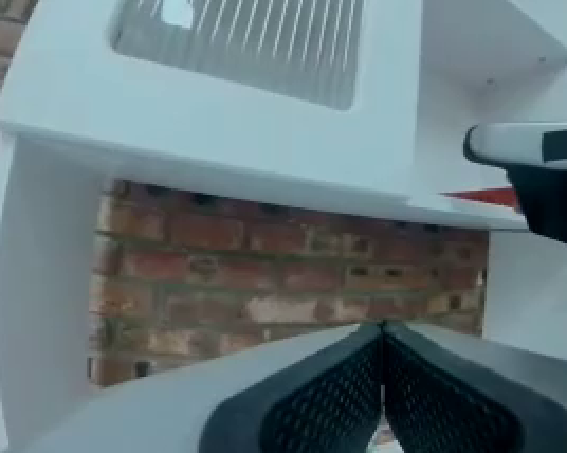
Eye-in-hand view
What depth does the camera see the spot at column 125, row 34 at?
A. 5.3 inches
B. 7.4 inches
B
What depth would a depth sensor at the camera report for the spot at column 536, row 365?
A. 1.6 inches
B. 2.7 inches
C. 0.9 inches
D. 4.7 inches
B
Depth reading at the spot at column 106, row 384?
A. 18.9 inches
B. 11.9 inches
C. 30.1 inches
A
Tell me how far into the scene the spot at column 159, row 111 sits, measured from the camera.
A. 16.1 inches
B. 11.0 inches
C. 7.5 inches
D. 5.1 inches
C
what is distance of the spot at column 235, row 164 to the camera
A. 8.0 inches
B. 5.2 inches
A
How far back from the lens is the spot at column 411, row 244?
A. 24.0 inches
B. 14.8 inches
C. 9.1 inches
A
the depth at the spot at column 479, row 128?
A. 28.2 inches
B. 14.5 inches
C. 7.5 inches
C
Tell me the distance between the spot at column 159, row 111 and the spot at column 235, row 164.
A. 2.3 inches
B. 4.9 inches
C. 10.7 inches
A
